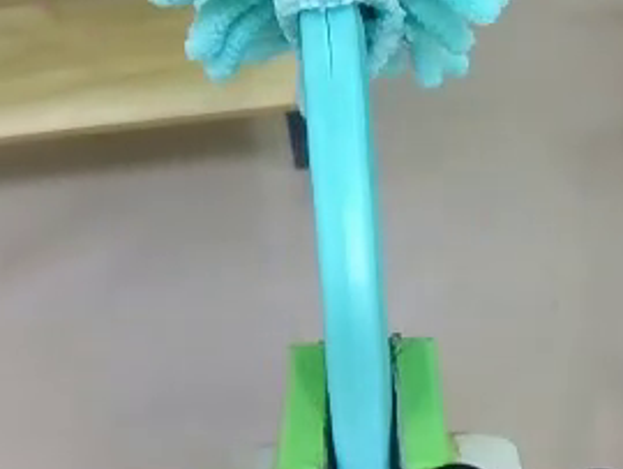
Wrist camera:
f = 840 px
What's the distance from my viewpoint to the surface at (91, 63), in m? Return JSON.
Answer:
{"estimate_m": 0.454}
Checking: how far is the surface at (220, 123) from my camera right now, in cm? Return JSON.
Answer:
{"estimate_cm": 62.1}
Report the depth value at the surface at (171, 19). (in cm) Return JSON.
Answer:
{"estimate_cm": 46.1}
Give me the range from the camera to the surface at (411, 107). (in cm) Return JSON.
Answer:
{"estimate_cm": 63.6}
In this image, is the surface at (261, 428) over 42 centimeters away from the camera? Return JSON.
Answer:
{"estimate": true}
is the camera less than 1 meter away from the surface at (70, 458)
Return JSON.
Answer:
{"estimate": true}
